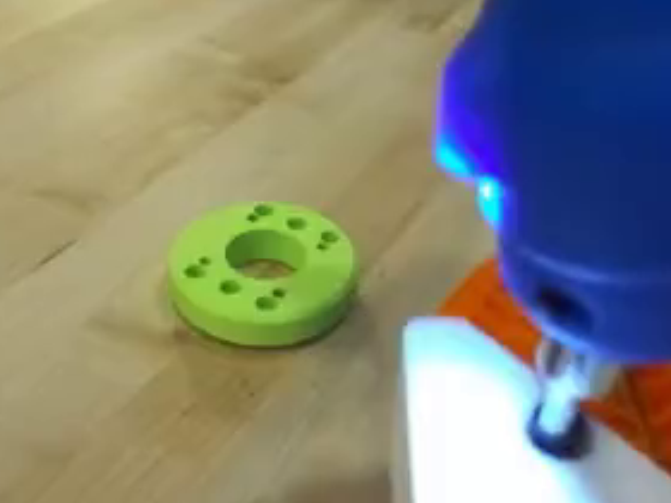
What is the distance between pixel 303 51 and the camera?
633 millimetres

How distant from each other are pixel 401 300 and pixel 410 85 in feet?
0.740

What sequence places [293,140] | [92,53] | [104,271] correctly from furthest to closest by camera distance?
1. [92,53]
2. [293,140]
3. [104,271]

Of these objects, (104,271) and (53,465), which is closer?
(53,465)

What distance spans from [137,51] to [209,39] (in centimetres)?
5.4

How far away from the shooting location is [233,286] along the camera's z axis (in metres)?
0.400

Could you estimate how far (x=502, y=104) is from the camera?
4.09 inches

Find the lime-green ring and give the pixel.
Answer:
(262, 269)

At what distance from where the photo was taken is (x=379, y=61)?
628mm

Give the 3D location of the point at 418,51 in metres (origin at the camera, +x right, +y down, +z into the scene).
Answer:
(0.062, -0.150, 0.648)

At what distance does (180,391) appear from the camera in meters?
0.371

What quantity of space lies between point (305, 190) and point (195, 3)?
26.6 centimetres

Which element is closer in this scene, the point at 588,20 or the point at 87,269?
the point at 588,20

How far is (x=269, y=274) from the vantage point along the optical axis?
42.9 cm

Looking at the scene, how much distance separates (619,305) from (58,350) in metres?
0.316

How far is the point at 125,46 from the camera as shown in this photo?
24.22 inches

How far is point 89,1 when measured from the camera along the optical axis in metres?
0.673

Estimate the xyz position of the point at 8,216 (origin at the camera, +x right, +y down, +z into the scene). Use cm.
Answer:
(-16.9, -1.8, 45.6)
